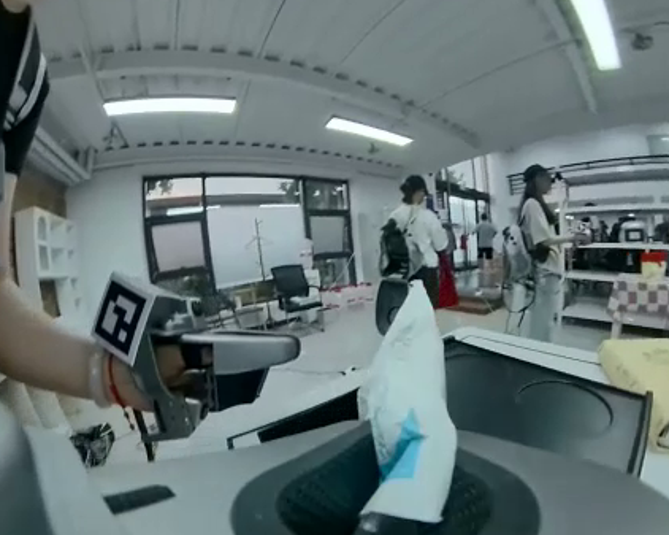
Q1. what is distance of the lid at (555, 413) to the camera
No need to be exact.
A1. 0.1 meters

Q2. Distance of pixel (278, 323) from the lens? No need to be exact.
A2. 3.9 meters

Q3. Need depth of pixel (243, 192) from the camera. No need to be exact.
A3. 4.1 meters

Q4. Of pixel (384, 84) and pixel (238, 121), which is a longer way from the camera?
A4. pixel (238, 121)

